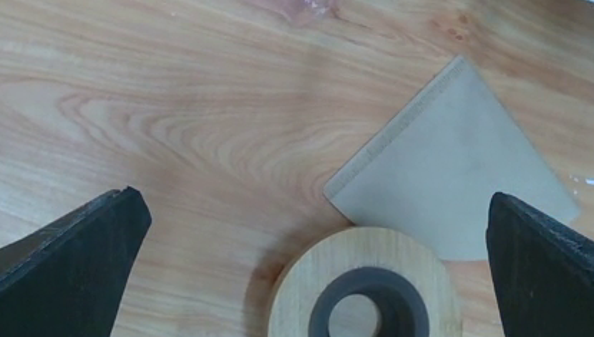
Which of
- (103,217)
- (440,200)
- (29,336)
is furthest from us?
(440,200)

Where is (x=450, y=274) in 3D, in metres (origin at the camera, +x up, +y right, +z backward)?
(-0.058, 0.084, -0.339)

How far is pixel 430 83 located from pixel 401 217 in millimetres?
76

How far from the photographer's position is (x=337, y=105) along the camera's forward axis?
1.073ft

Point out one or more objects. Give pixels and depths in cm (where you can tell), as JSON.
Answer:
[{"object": "tan paper filter", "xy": [448, 162], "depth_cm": 34.2}, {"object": "wooden ring", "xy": [364, 331]}]

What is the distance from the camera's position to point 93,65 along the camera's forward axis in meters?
0.296

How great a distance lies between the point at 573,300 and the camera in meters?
0.101

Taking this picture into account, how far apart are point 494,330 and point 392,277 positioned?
0.274 ft

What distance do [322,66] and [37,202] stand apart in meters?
0.154

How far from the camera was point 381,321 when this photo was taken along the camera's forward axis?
325 millimetres

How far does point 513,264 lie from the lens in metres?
0.129

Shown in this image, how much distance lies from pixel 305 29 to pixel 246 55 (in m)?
0.035

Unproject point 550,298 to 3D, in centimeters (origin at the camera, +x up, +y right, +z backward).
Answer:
(-2.3, 4.5, -11.0)

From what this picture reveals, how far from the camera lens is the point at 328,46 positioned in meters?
0.328

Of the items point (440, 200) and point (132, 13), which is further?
point (440, 200)

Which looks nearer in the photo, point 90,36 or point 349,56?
point 90,36

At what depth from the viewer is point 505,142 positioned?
1.154 ft

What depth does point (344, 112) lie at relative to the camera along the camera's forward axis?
1.077 feet
